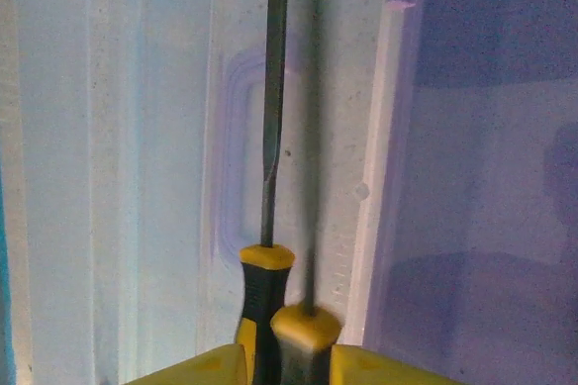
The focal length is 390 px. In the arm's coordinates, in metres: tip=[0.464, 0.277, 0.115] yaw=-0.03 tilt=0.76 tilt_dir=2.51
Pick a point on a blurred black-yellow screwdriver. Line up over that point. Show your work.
Blurred black-yellow screwdriver: at (306, 376)
Where the gripper would land: (300, 358)
Offset right in the image ≈ 0.001 m
Offset up in the image ≈ -0.004 m
Image right, in the arm's axes = (cos(yaw), sin(yaw)) = (cos(-0.03), sin(-0.03)) = (1.000, -0.030)
Image up, in the arm's axes = (-sin(yaw), cos(yaw)) = (0.030, 1.000)
Move = offset right × image right + offset up × image up = 0.001 × (1.000, -0.030) + (-0.004) × (0.030, 1.000) = (0.001, -0.004) m
Target = tip + move = (0.464, 0.277) + (0.001, -0.004) = (0.465, 0.273) m
Length of the move = √(0.001² + (-0.004)²) = 0.004 m
Already lined up (within 0.02 m)? 0.004 < 0.02, so yes
